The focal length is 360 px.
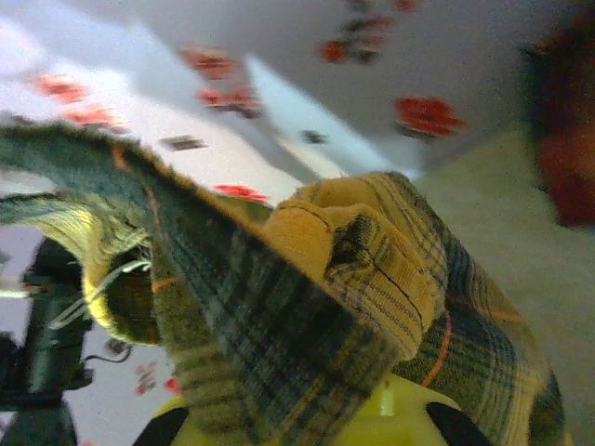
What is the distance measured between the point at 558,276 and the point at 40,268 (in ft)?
1.85

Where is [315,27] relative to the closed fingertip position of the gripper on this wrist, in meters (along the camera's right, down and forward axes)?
(0.016, -0.259, 0.315)

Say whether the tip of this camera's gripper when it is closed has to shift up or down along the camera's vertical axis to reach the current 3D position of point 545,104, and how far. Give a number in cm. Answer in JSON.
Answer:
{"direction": "up", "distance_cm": 16.2}

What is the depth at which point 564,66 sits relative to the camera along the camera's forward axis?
1.188ft

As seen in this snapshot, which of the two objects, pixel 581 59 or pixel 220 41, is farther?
pixel 220 41

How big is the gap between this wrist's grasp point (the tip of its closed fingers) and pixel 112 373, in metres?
0.81

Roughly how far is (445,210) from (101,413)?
756 millimetres

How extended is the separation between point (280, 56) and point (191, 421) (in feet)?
1.50

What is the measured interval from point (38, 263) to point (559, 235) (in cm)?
57.8

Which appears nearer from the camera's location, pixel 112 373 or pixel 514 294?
pixel 514 294

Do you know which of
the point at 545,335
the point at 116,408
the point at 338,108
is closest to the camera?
the point at 545,335

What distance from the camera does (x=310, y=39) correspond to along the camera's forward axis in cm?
42.2

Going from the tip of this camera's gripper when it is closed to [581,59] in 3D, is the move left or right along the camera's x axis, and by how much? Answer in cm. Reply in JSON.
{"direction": "right", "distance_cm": 27.1}

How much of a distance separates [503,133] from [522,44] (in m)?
0.16

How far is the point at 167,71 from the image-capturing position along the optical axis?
0.48 m

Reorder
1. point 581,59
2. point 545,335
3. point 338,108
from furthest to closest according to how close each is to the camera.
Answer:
point 338,108 > point 545,335 > point 581,59

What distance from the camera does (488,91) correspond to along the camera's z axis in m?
0.47

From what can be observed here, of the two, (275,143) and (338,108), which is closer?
(338,108)

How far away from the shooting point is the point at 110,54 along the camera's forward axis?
463 millimetres

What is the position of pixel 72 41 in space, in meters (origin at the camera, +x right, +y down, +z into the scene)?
(-0.286, -0.229, 0.449)

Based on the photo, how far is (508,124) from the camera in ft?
1.73

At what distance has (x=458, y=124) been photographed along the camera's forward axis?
21.15 inches

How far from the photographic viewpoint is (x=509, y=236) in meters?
0.49

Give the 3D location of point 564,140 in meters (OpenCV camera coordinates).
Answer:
(0.259, -0.081, 0.350)

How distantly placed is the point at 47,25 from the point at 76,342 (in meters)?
0.37

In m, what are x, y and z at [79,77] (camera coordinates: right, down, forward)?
(-0.312, -0.206, 0.505)

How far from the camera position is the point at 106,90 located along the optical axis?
1.723 feet
